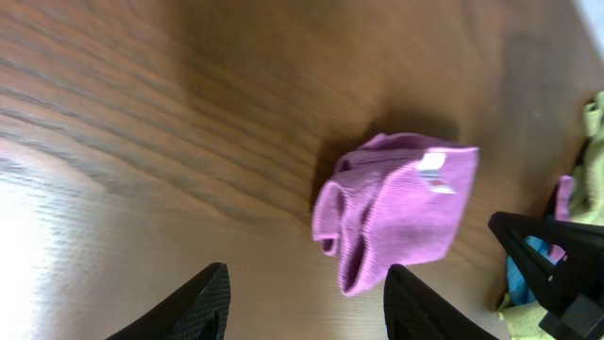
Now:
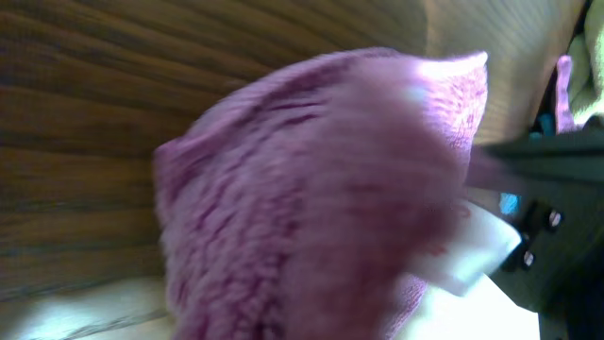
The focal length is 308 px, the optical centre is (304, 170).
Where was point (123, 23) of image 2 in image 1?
[349, 120]
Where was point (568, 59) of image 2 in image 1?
[570, 178]
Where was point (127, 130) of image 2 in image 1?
[340, 146]
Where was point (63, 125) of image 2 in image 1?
[330, 140]
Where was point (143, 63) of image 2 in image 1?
[350, 130]
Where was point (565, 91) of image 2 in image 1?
[566, 200]
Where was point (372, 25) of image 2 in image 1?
[418, 131]
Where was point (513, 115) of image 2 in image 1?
[517, 203]
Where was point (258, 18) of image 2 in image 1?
[379, 123]
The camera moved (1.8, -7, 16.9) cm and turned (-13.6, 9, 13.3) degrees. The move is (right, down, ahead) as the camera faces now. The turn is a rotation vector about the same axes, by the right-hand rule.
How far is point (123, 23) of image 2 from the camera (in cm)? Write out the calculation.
Same point in image 1: (349, 120)
Lens distortion: small
Without the rotation = (349, 120) rotated by (13.6, -9, -13.3) degrees = (280, 38)
Parallax in x = 280 - 123 = 157 px
Pixels from centre = 280 - 304 = -24 px
Depth = (focal length * move right - pixels from centre * move ahead) / parallax = (308 * 1.8 - (-24) * 16.9) / 157 = (554.4 - (-405.6)) / 157 = 960 / 157 = 6.1 cm
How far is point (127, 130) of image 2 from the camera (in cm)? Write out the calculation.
Same point in image 1: (340, 146)
Lens distortion: small
Without the rotation = (340, 146) rotated by (13.6, -9, -13.3) degrees = (277, 68)
Parallax in x = 277 - 127 = 150 px
Pixels from centre = 277 - 304 = -27 px
Depth = (focal length * move right - pixels from centre * move ahead) / parallax = (308 * 1.8 - (-27) * 16.9) / 150 = (554.4 - (-456.3)) / 150 = 1010.7 / 150 = 6.7 cm
